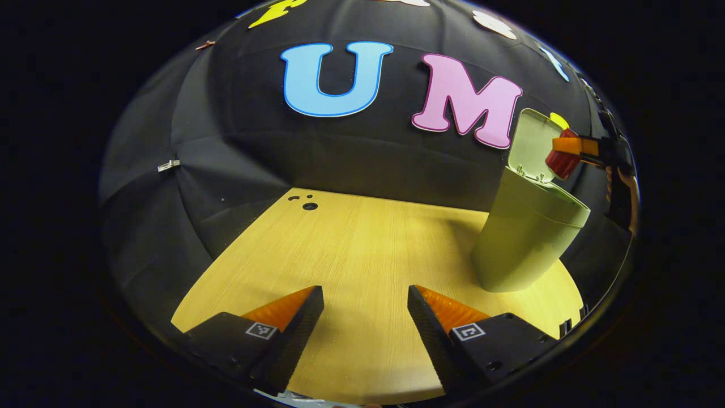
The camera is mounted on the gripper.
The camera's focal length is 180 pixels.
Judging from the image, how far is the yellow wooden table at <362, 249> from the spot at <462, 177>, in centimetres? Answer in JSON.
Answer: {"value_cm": 44.1}
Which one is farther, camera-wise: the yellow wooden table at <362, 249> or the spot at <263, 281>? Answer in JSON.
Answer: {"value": "yellow wooden table at <362, 249>"}
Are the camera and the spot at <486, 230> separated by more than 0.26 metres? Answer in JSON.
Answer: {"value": true}
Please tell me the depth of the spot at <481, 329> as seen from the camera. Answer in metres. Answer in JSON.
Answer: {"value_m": 0.061}
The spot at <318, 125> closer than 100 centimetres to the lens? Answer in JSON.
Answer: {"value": true}
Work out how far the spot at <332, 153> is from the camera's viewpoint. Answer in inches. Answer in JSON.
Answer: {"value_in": 22.7}
